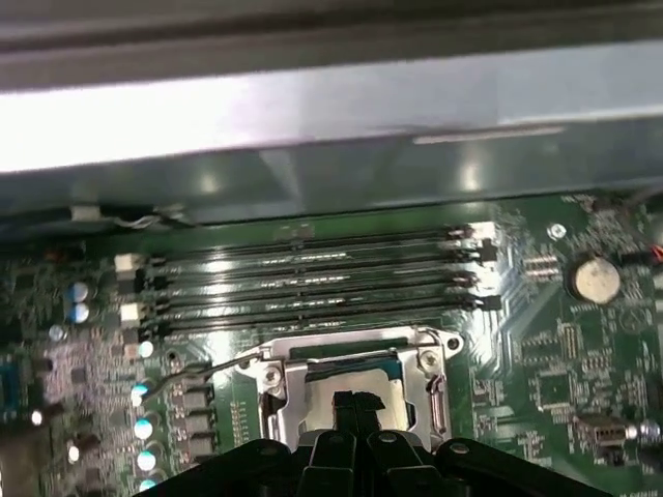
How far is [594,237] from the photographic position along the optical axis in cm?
18.7

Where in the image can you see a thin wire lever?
(192, 371)

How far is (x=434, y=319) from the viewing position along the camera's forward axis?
185 mm

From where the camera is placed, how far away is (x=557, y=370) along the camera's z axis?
0.186 metres

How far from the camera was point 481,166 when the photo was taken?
0.114 meters

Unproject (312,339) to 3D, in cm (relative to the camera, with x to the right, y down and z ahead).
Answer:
(-0.7, 3.8, 18.3)

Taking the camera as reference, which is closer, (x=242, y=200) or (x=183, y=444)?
(x=242, y=200)

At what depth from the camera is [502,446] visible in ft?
0.608

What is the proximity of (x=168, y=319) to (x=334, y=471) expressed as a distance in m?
0.116

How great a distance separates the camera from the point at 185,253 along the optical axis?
7.17 inches

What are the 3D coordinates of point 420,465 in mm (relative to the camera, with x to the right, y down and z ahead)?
(22, 50, 97)

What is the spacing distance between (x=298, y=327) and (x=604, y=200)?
151 mm

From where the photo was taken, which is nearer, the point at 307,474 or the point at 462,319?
the point at 307,474

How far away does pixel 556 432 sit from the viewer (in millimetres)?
186

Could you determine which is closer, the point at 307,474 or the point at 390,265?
the point at 307,474

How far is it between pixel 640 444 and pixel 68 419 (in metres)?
0.260

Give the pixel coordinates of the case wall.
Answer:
(311,114)

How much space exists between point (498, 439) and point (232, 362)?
0.126 metres

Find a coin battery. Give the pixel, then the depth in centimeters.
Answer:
[596, 278], 18.1 centimeters

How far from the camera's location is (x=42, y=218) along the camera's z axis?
13.0 cm

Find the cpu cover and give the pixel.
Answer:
[427, 393]
